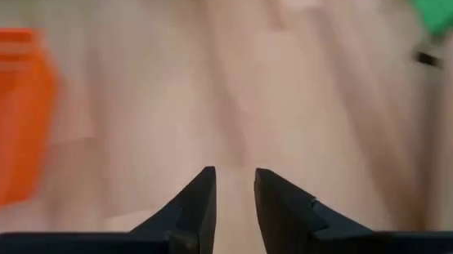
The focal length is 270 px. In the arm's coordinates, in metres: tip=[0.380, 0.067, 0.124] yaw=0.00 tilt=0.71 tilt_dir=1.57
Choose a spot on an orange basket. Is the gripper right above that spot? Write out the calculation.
Orange basket: at (5, 86)
Spot straight below the gripper: (225, 203)
Gap right in the image: about -0.220 m
Gap up in the image: about 0.112 m
Image right, in the arm's axes = (cos(yaw), sin(yaw)) = (cos(0.00), sin(0.00)) = (1.000, 0.000)
Image up, in the arm's axes = (-sin(yaw), cos(yaw)) = (0.000, 1.000)
Move = gap right * image right + gap up * image up = -0.220 * (1.000, 0.000) + 0.112 * (0.000, 1.000) = (-0.220, 0.112) m
New position = tip + move = (0.380, 0.067) + (-0.220, 0.112) = (0.160, 0.179) m
Length of the move = sqrt((-0.220)^2 + 0.112^2) = 0.247 m
Lined up (within 0.02 m)? 0.247 >= 0.02, so no
